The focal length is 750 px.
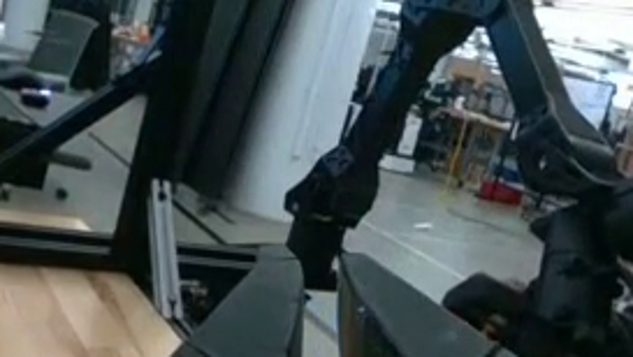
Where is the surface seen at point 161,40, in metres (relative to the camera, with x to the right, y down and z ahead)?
(-0.140, -0.123, 0.657)

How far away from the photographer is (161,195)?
678 mm

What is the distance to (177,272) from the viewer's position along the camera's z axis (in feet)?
2.127

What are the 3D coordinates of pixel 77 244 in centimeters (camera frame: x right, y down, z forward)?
(-22.2, 6.1, 68.1)

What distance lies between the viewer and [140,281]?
0.672 meters

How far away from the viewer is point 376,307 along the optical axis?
8.7 cm

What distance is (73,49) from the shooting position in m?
2.683

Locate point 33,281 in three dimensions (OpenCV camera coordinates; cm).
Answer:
(-23.6, 8.6, 60.8)

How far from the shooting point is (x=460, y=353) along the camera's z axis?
0.075 metres

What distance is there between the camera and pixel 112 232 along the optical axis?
2.325 feet

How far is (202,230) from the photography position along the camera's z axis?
0.760 meters

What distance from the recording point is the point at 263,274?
0.321 ft
